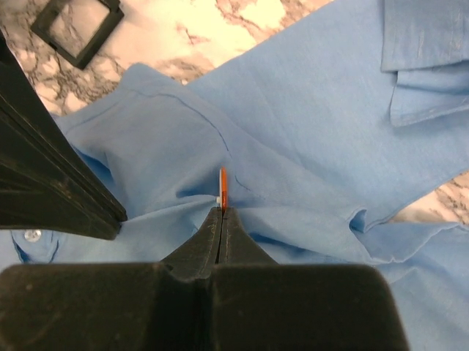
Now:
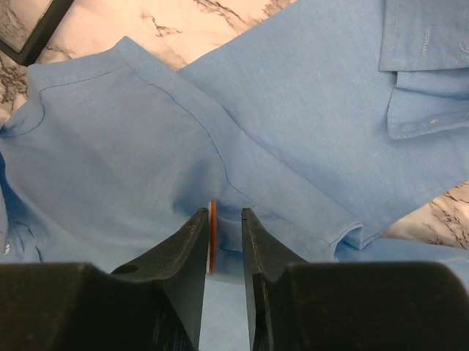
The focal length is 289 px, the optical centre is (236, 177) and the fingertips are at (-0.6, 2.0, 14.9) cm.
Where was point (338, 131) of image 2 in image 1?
[345, 124]
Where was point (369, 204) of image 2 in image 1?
[377, 191]
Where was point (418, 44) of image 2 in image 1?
[415, 47]
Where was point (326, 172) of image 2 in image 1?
[335, 162]
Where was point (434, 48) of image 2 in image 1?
[429, 49]
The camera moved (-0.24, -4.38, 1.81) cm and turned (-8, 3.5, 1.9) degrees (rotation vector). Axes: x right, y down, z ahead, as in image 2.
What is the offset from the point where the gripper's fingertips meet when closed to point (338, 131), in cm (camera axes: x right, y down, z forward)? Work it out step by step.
Same point in image 1: (345, 124)
Lens distortion: small
Without the rotation = (345, 124) rotated by (8, -3.5, -1.9) degrees = (326, 79)
Shift in y = 79 - 131 = -52 px
Pixels from centre = 79 - 177 = -98 px
Depth = (focal length · move down - pixels from centre · move ahead) / shift = (289 · (-4.38) - (-98) · 1.81) / (-52) = (-1265.82 - (-177.38)) / (-52) = -1088.44 / (-52) = 20.9 cm
Right of the camera = (x - centre x) · depth / focal length = (338 - 236) · 20.9 / 289 = 7.4 cm
Down from the camera = (y - centre y) · depth / focal length = (131 - 177) · 20.9 / 289 = -3.3 cm
From the fingertips = (right, down, depth) - fingertips = (7.4, -3.3, 20.9) - (-0.6, 2.0, 14.9) = (8.0, -5.3, 6.0) cm
Between the fingers? no
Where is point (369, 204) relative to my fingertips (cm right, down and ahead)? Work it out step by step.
Same point in image 1: (377, 191)
Lens distortion: small
Without the rotation = (377, 191) rotated by (8, -3.5, -1.9) degrees = (356, 146)
Shift in y = 146 - 204 = -58 px
Pixels from centre = 146 - 177 = -31 px
Depth = (focal length · move down - pixels from centre · move ahead) / shift = (289 · (-4.38) - (-31) · 1.81) / (-58) = (-1265.82 - (-56.11)) / (-58) = -1209.71 / (-58) = 20.9 cm
Right of the camera = (x - centre x) · depth / focal length = (369 - 236) · 20.9 / 289 = 9.6 cm
Down from the camera = (y - centre y) · depth / focal length = (204 - 177) · 20.9 / 289 = 2.0 cm
From the fingertips = (right, down, depth) - fingertips = (9.6, 2.0, 20.9) - (-0.6, 2.0, 14.9) = (10.2, 0.0, 6.0) cm
Between the fingers? no
